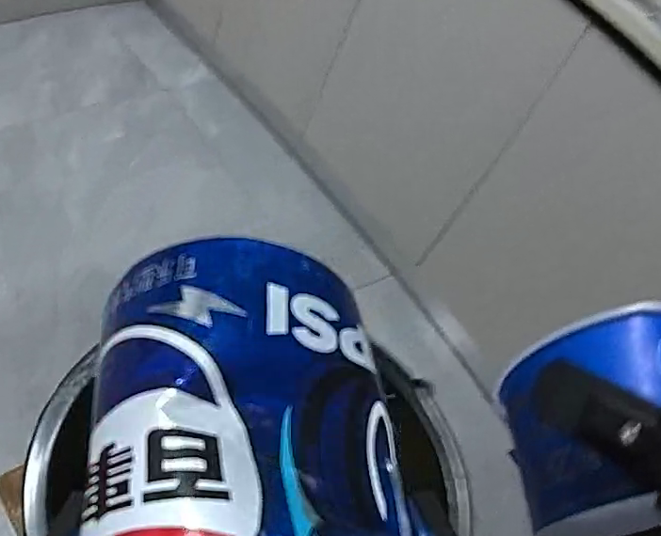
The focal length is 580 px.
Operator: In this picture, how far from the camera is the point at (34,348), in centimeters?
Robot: 94.5 cm
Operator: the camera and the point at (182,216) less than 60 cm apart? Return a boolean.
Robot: False
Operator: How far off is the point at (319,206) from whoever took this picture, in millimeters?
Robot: 1426 mm
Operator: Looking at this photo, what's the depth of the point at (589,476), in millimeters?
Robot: 140 mm
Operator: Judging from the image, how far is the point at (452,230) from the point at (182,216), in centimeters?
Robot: 58.8 cm
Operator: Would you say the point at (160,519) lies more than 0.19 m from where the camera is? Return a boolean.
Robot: False
